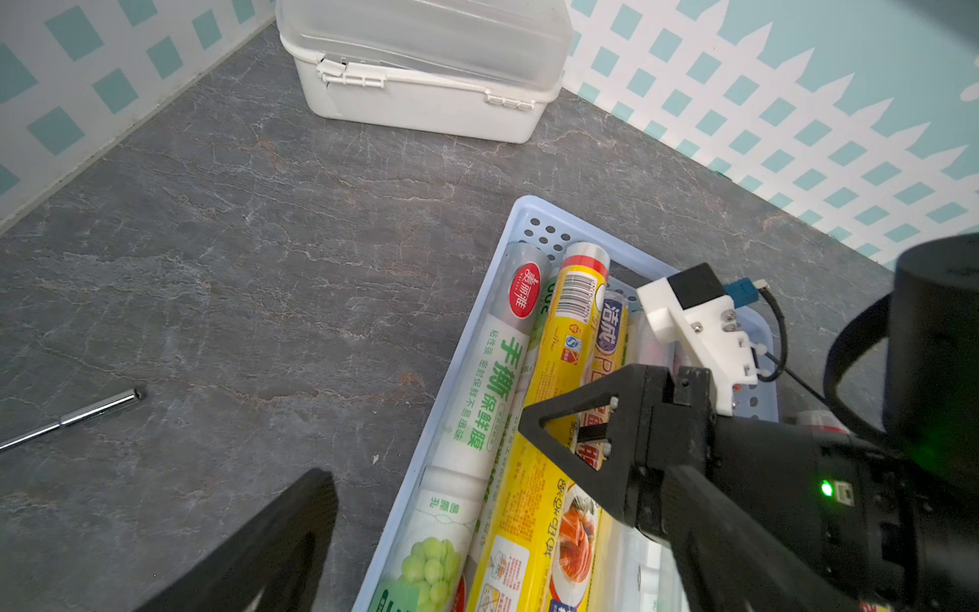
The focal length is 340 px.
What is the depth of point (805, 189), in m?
0.541
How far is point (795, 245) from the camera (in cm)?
51.4
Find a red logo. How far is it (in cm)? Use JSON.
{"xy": [525, 287], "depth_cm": 29.1}
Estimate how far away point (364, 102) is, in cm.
34.2
